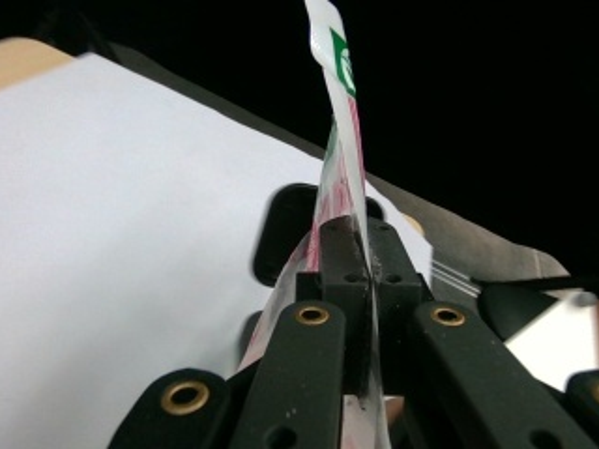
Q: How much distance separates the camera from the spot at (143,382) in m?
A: It's 0.282 m away.
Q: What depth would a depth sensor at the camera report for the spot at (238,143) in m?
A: Estimated at 0.507 m.
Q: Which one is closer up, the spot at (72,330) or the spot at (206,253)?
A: The nearer one is the spot at (72,330).
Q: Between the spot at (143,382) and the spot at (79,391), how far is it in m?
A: Approximately 0.038 m.
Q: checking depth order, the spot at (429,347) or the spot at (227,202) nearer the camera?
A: The closer one is the spot at (429,347).
